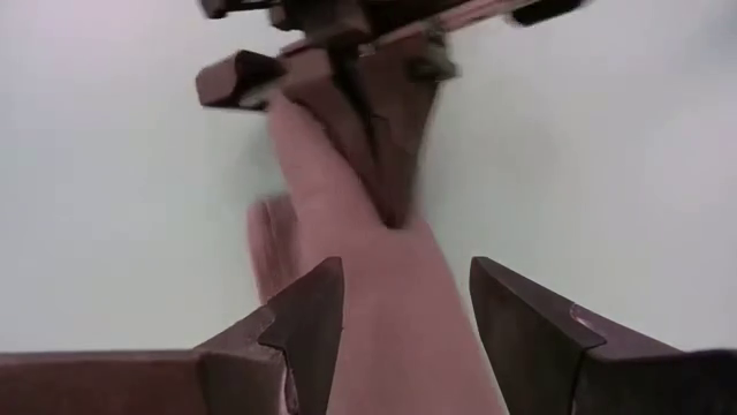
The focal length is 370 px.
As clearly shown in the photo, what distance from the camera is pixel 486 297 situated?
93 mm

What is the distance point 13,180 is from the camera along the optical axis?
22.9 centimetres

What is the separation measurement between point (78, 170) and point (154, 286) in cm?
10.0

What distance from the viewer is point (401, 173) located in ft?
0.548

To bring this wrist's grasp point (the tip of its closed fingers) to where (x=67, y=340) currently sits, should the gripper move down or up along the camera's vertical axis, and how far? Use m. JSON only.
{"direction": "down", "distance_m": 0.047}

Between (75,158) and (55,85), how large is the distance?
0.231ft

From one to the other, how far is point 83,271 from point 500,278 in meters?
0.226

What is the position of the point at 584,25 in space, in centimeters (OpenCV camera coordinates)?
(17.1, -14.9, 29.7)

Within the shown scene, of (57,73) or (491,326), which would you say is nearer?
(491,326)

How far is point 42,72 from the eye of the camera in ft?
0.879

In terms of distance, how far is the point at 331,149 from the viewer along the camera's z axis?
0.173 m

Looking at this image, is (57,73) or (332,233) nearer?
(332,233)

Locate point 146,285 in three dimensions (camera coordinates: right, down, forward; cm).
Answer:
(-12.3, 4.1, 20.3)

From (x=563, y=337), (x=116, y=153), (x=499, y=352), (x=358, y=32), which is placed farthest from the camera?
(x=116, y=153)

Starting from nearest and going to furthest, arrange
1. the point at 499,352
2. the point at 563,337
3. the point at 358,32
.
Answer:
the point at 563,337 → the point at 499,352 → the point at 358,32

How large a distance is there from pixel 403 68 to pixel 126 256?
0.604 ft

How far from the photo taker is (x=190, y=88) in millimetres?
268

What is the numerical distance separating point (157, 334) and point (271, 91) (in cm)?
13.6

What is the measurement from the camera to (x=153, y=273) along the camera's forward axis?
0.205 meters

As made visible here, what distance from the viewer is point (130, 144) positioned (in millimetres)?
243

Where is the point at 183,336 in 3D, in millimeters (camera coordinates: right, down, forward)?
(-96, 64, 190)

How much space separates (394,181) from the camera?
0.548 feet

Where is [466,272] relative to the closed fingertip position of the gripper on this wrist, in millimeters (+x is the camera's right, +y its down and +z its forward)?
(44, 16, 102)

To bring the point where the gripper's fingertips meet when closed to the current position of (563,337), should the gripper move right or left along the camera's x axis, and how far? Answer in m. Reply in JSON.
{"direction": "right", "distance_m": 0.022}

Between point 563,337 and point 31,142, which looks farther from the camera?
point 31,142

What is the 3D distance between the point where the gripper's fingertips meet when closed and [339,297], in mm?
24

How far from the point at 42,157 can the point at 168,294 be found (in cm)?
13.5
